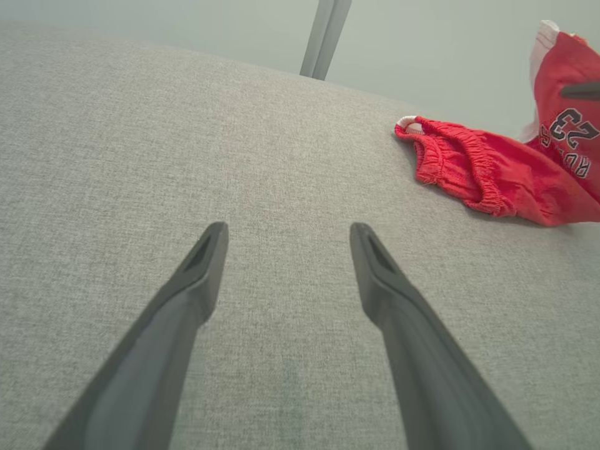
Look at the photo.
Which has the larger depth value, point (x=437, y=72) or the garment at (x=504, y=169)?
point (x=437, y=72)

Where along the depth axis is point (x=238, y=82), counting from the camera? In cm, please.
about 33.1 cm

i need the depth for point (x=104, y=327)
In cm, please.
about 13.8 cm

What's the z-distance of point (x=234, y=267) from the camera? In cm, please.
about 17.5 cm

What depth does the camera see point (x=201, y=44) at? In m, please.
about 0.652 m

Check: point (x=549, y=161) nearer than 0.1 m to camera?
no

